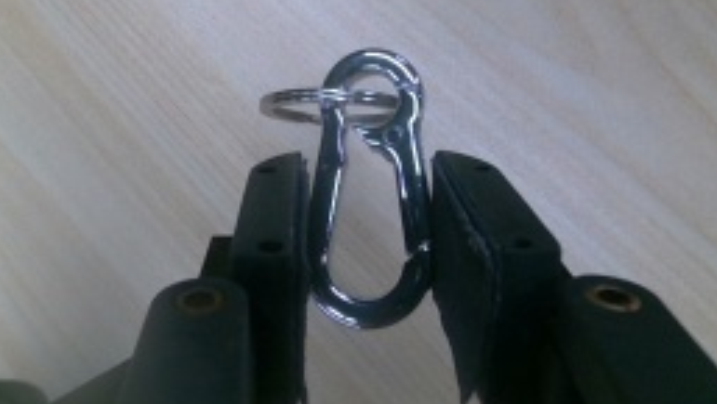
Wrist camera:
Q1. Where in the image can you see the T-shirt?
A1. I can't see the T-shirt here.

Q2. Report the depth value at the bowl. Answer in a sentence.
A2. The camera can't see the bowl from here.

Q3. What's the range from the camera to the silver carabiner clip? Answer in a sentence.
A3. The silver carabiner clip is at a depth of 165 mm.

